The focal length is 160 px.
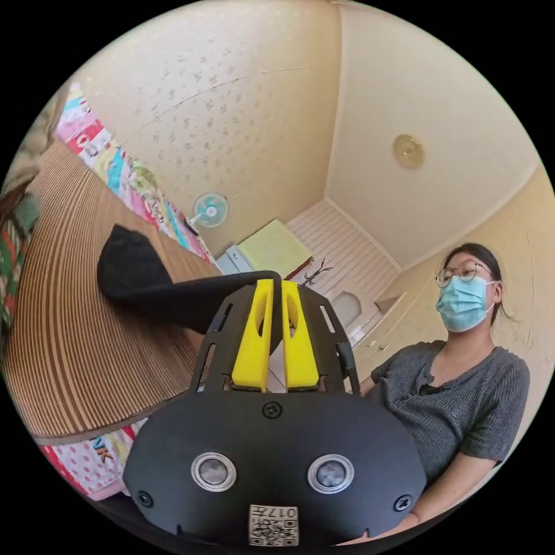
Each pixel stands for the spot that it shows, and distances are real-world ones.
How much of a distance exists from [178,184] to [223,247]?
121.8 centimetres

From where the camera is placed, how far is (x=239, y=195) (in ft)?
5.932

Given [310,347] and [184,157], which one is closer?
[310,347]

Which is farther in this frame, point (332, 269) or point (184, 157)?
point (332, 269)

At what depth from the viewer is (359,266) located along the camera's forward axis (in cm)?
269.9

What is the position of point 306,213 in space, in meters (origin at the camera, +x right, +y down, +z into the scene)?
(0.518, -1.373, 3.003)

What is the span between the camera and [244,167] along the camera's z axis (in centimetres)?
153.1

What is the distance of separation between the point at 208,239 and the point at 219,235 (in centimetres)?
17.3

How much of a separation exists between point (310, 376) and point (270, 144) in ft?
6.945

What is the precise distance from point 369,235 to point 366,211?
0.505 meters

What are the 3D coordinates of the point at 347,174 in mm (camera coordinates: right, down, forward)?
(1136, -1818, 2250)

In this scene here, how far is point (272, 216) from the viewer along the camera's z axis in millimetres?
2571

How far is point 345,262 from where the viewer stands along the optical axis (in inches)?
107.18

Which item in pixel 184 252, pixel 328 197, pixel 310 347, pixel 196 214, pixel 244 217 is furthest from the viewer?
pixel 328 197

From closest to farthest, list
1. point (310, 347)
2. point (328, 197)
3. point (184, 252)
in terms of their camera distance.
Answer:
point (310, 347) → point (184, 252) → point (328, 197)

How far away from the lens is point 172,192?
1.200m

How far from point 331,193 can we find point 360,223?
815 millimetres

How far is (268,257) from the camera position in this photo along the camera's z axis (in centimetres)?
245.2

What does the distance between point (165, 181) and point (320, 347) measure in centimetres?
171.4

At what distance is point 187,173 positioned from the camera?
116.1 centimetres

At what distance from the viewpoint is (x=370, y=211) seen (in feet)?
7.954

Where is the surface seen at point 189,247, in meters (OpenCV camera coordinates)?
(-0.667, -0.262, 1.088)

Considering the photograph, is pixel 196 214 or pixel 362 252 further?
pixel 362 252
